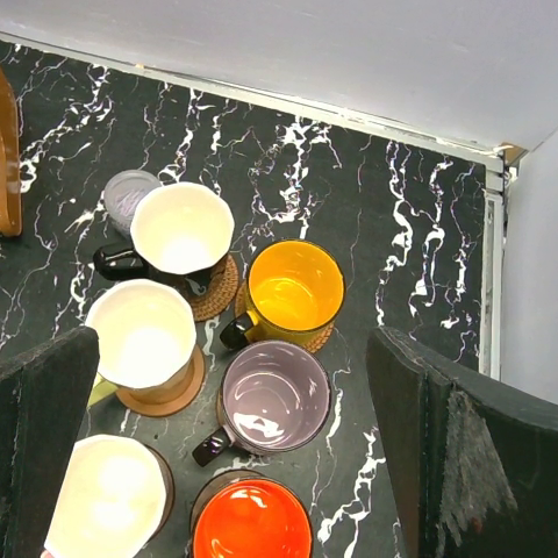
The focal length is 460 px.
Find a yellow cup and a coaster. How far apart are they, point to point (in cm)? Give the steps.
Yellow cup: at (295, 290), depth ≈ 47.8 cm
Coaster: at (148, 409), depth ≈ 42.9 cm
Offset across the image ≈ 18.1 cm
Depth offset = 47.8 − 42.9 = 4.9 cm
Straight-line distance = √(offset across the image² + depth offset²) = √(18.1² + 4.9²) = 18.8 cm
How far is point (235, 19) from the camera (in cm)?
51.9
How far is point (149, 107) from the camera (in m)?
0.56
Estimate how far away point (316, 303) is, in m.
0.47
